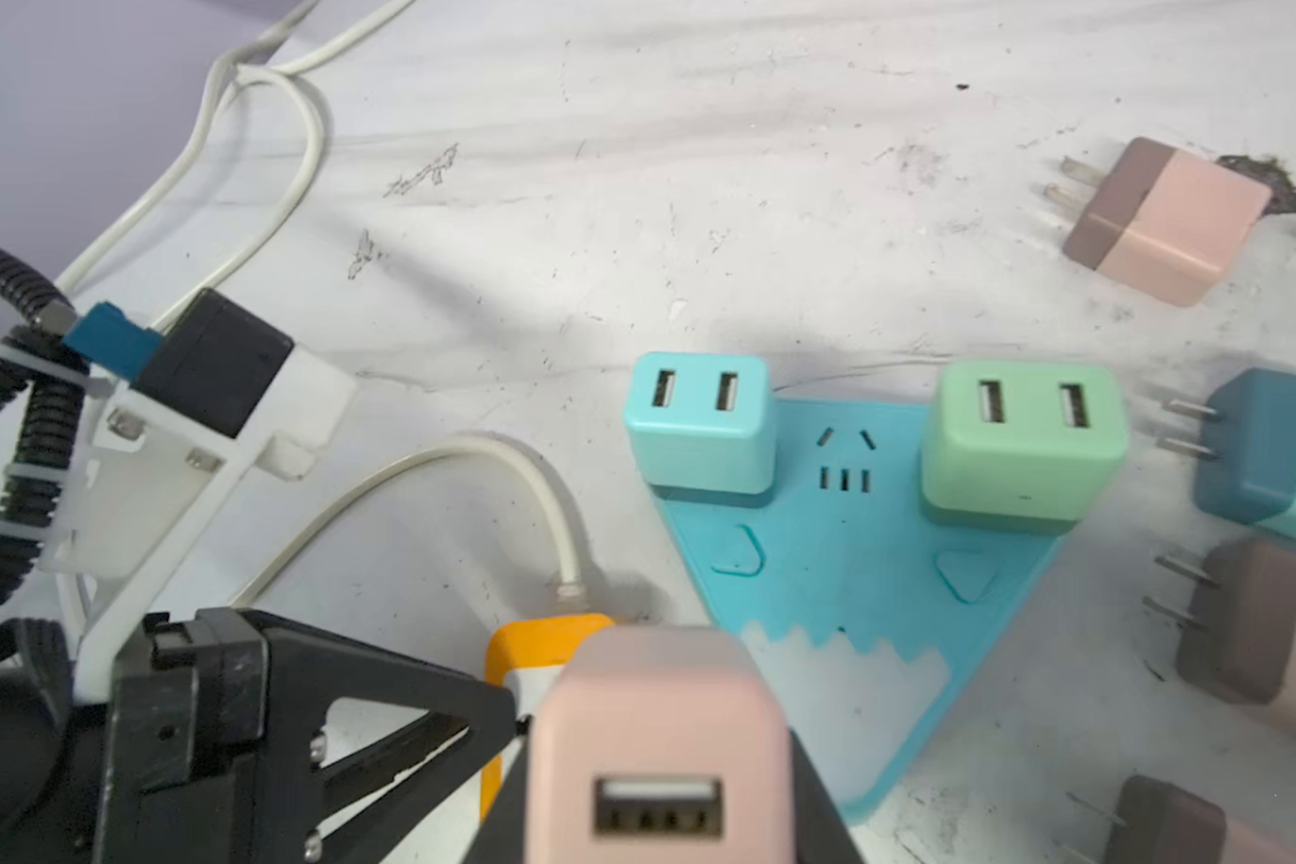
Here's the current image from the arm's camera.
Moving from the plug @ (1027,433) to the teal socket block @ (699,414), does the horizontal pixel coordinate increase?
no

If the frame were rotated by one half-turn, where would the plug sit relative to the teal socket block @ (699,414), right or left?
left

